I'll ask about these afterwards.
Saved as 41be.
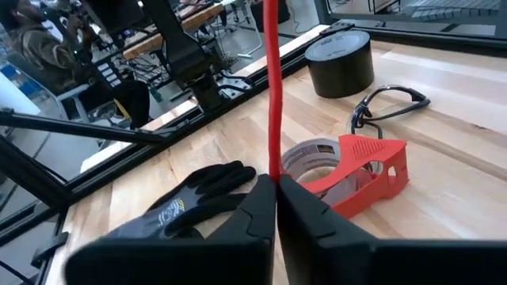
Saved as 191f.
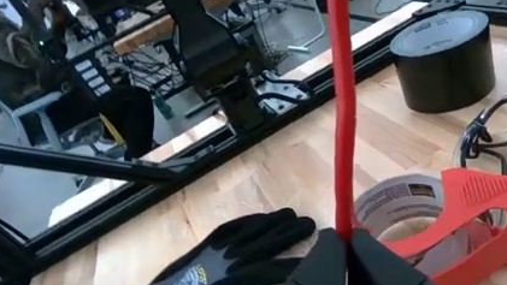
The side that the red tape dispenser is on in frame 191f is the right.
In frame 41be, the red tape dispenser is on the right.
